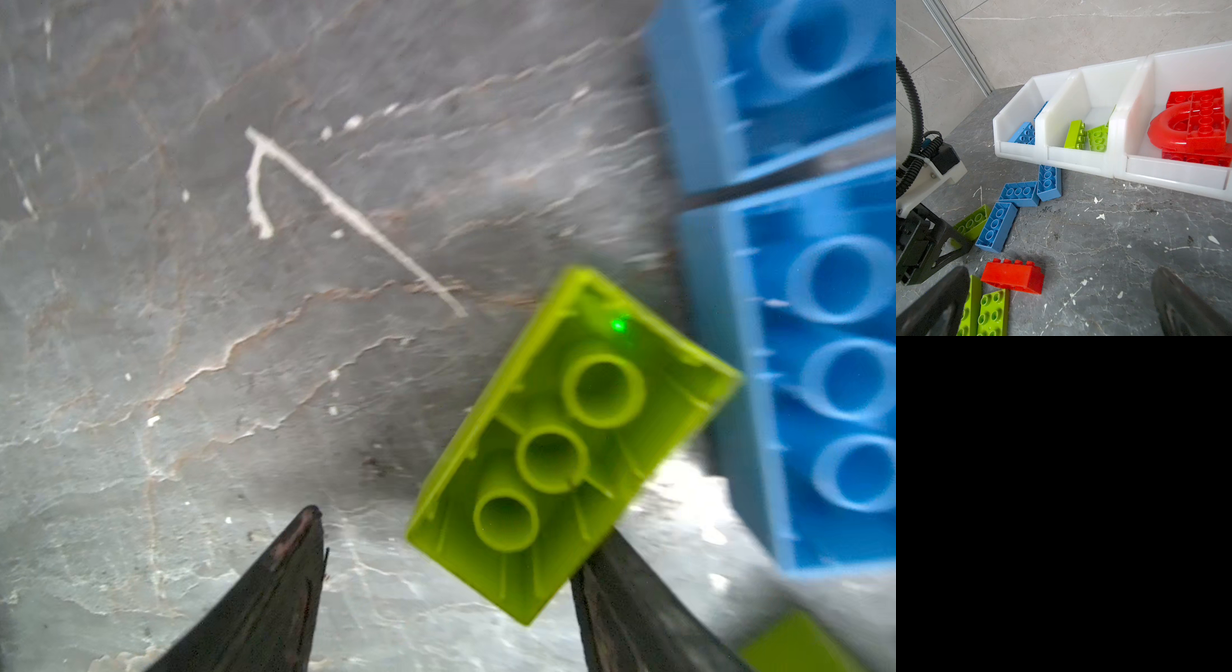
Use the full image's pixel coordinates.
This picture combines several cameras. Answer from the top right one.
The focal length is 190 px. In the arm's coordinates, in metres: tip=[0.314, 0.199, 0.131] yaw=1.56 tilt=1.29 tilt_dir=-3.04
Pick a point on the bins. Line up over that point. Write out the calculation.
Bins: pixel (1176, 174)
Spot straight below the gripper: (1106, 319)
Gap right in the picture ≈ 0.100 m
Gap up in the picture ≈ 0.100 m
Picture right, in the arm's axes = (cos(yaw), sin(yaw)) = (cos(1.56), sin(1.56)) = (0.011, 1.000)
Picture up, in the arm's axes = (-sin(yaw), cos(yaw)) = (-1.000, 0.011)
Move = gap right · picture right + gap up · picture up = 0.100 · (0.011, 1.000) + 0.100 · (-1.000, 0.011) = (-0.099, 0.101) m
New position = tip + move = (0.314, 0.199) + (-0.099, 0.101) = (0.215, 0.300) m
Distance to move = √((-0.099)² + 0.101²) = 0.141 m
Lined up before moving (within 0.02 m)? 0.141 ≥ 0.02, so no
